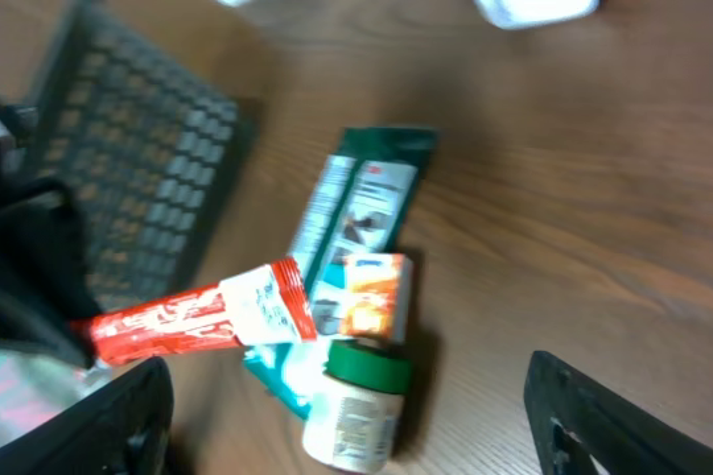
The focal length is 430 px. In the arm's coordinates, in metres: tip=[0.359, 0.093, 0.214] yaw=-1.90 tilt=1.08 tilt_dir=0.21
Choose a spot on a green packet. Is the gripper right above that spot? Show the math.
Green packet: at (354, 213)
Going straight down, the gripper lands at: (618, 416)
Gap right in the picture ≈ -0.188 m
Gap up in the picture ≈ 0.192 m
Picture right, in the arm's axes = (cos(yaw), sin(yaw)) = (cos(-1.90), sin(-1.90)) = (-0.323, -0.946)
Picture up, in the arm's axes = (-sin(yaw), cos(yaw)) = (0.946, -0.323)
Move = gap right * picture right + gap up * picture up = -0.188 * (-0.323, -0.946) + 0.192 * (0.946, -0.323) = (0.242, 0.116) m
New position = tip + move = (0.359, 0.093) + (0.242, 0.116) = (0.601, 0.209) m
Length of the move = sqrt(0.242^2 + 0.116^2) = 0.268 m
Lined up (within 0.02 m)? 0.268 >= 0.02, so no
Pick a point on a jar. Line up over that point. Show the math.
Jar: at (363, 383)
Going straight down, the gripper lands at: (618, 416)
Gap right in the picture ≈ -0.143 m
Gap up in the picture ≈ 0.023 m
Picture right, in the arm's axes = (cos(yaw), sin(yaw)) = (cos(-1.90), sin(-1.90)) = (-0.323, -0.946)
Picture up, in the arm's axes = (-sin(yaw), cos(yaw)) = (0.946, -0.323)
Move = gap right * picture right + gap up * picture up = -0.143 * (-0.323, -0.946) + 0.023 * (0.946, -0.323) = (0.068, 0.128) m
New position = tip + move = (0.359, 0.093) + (0.068, 0.128) = (0.427, 0.221) m
Length of the move = sqrt(0.068^2 + 0.128^2) = 0.145 m
Lined up to begin with (within 0.02 m)? 0.145 >= 0.02, so no
